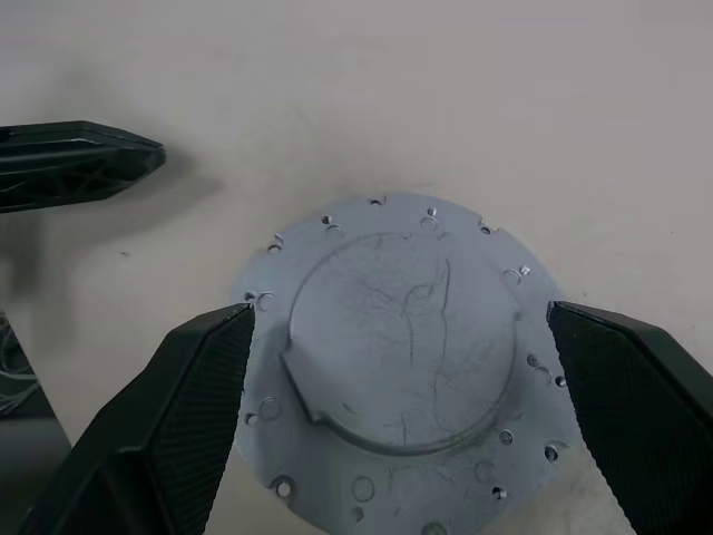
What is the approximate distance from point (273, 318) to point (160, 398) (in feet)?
0.171

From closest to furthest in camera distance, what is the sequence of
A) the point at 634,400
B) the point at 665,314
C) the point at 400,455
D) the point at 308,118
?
the point at 634,400 < the point at 400,455 < the point at 665,314 < the point at 308,118

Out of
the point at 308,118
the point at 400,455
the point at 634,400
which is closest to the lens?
the point at 634,400

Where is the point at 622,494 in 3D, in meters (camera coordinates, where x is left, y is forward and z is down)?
(-0.046, 0.073, 0.038)

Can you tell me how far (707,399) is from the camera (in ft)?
0.197

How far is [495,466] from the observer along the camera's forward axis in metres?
0.104

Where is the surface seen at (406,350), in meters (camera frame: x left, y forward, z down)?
(-0.013, 0.106, 0.020)

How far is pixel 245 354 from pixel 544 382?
0.072m

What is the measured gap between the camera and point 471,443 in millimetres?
105

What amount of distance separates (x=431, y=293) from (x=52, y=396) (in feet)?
0.467

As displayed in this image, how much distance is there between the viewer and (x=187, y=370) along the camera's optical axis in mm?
67

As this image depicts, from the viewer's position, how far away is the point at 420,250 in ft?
0.387

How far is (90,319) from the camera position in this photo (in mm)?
169

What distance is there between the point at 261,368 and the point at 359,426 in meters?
0.027

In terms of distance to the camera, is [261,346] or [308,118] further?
[308,118]

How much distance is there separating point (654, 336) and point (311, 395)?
0.070 metres

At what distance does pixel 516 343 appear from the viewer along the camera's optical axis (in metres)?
0.112

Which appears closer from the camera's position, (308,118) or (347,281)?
(347,281)

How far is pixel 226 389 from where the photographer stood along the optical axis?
8.4 centimetres

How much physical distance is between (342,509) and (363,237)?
0.066 meters

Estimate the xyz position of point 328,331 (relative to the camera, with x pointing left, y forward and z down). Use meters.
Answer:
(0.006, 0.109, 0.016)

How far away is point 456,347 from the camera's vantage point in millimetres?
110

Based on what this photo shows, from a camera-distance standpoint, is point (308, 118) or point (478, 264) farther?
point (308, 118)
